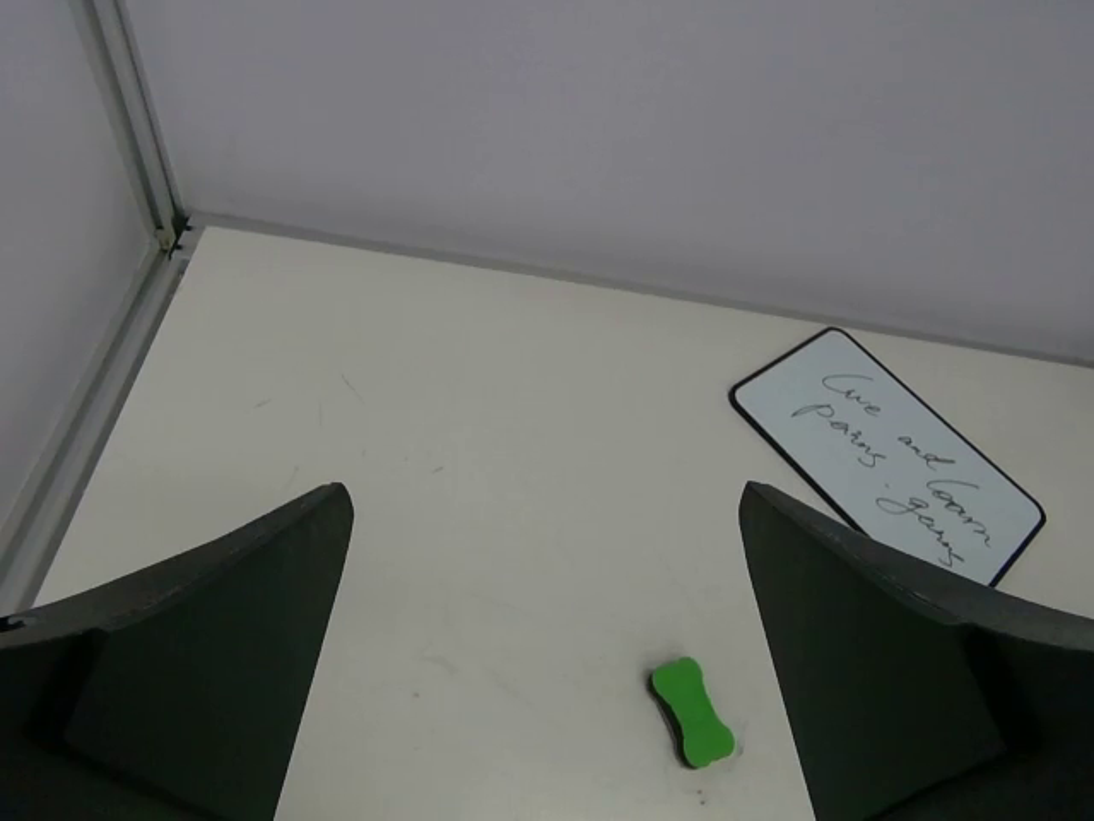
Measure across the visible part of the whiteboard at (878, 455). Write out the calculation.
True size ≈ 29.4 cm
Edge pixels: (773, 362), (1005, 567)
Size in pixels = sqrt((1005 - 773)^2 + (567 - 362)^2) = 310 px
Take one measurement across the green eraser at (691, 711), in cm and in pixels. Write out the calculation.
True size ≈ 3.5 cm
Edge pixels: (666, 723), (710, 704)
Size in pixels = sqrt((710 - 666)^2 + (723 - 704)^2) = 48 px
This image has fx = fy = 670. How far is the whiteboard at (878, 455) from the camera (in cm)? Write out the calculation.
Distance = focal length * true size / size in pixels = 670 * 29.4 / 310 = 63.5 cm
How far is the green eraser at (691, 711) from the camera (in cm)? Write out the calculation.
Distance = focal length * true size / size in pixels = 670 * 3.5 / 48 = 48.9 cm
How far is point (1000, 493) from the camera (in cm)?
68.4
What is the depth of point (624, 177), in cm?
65.1
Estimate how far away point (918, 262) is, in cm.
73.4
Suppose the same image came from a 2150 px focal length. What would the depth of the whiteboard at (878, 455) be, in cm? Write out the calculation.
Distance = focal length * true size / size in pixels = 2150 * 29.4 / 310 = 203.9 cm
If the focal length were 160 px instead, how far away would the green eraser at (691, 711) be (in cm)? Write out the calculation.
Distance = focal length * true size / size in pixels = 160 * 3.5 / 48 = 11.7 cm
